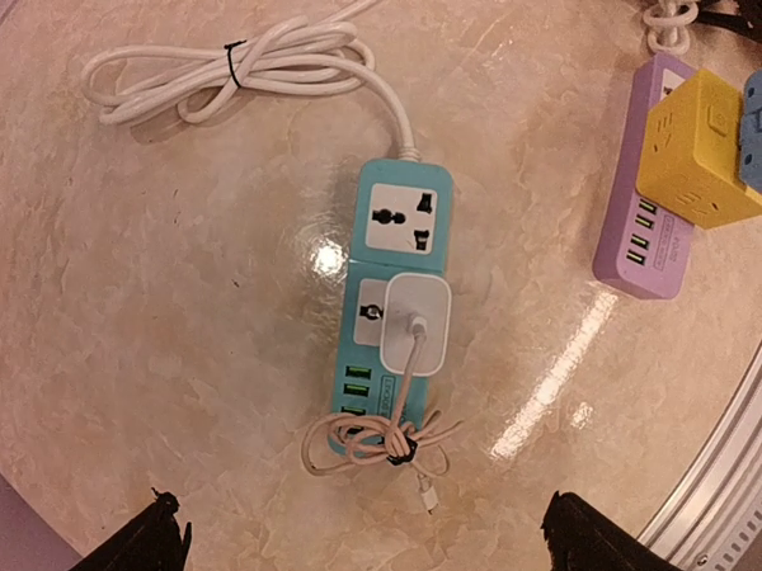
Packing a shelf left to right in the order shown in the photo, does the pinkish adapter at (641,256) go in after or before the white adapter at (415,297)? after
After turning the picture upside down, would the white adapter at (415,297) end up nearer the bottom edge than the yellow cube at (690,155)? no
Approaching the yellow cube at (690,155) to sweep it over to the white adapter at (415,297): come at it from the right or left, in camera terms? right
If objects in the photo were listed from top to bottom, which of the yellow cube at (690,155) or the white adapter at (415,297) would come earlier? the yellow cube
